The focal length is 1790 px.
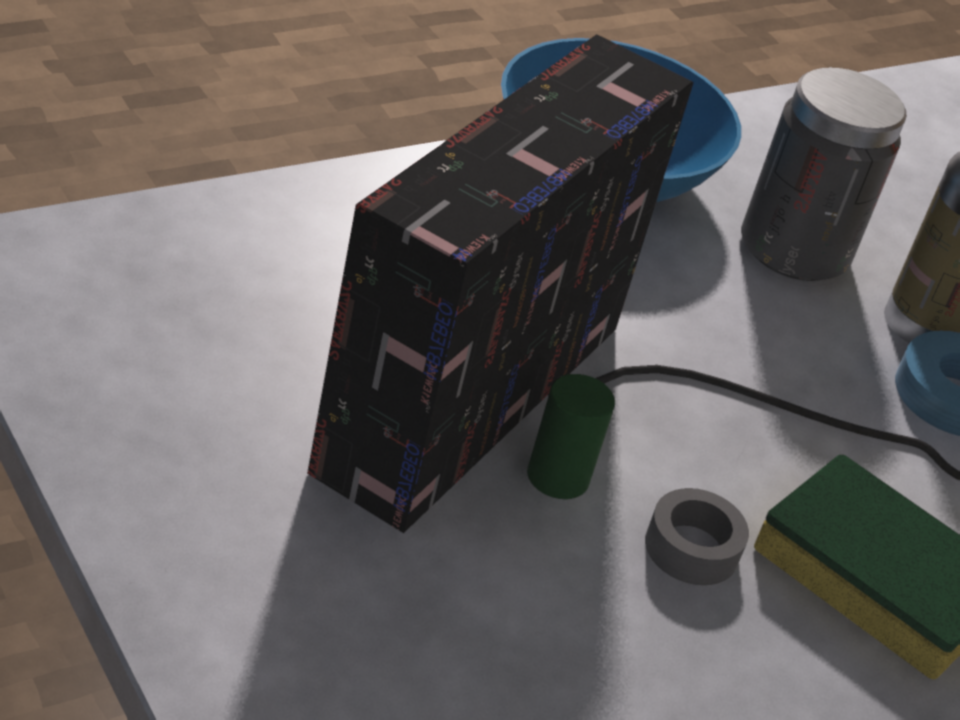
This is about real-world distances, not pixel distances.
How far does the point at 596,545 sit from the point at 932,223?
11.80 inches

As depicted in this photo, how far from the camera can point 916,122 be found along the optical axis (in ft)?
4.17

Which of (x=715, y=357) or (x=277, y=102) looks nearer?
(x=715, y=357)

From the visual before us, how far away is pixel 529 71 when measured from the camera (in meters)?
1.15

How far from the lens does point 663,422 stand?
975 millimetres

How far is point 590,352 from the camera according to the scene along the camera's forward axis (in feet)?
3.29

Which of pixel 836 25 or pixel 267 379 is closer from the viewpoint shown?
pixel 267 379

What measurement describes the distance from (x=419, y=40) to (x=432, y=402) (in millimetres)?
2239

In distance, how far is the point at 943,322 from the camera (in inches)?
41.56

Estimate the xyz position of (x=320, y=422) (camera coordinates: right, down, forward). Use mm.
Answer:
(-77, 30, 868)

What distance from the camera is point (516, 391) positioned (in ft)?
3.02

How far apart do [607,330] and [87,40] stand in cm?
197.2

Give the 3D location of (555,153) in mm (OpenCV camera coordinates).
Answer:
(36, -97, 844)

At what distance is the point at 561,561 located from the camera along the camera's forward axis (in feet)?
2.89

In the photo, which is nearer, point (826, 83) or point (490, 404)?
point (490, 404)

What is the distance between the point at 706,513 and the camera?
2.987 feet

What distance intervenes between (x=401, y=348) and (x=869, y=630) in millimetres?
275
